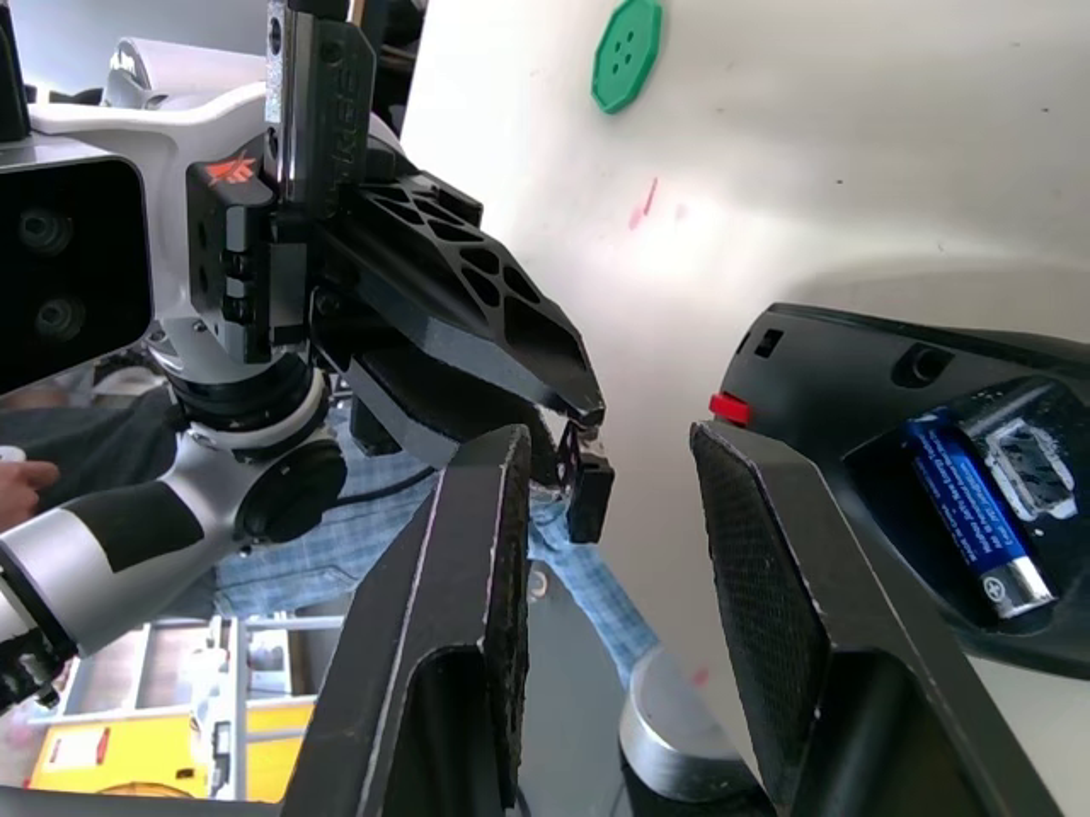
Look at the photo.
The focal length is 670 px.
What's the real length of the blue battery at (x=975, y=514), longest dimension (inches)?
1.4 inches
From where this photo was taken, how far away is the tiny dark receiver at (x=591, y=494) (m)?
0.098 metres
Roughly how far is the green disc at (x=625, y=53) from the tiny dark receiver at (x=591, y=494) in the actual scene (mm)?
237 millimetres
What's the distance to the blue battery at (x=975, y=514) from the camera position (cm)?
11.9 centimetres
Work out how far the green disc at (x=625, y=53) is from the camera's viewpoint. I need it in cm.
27.4 centimetres
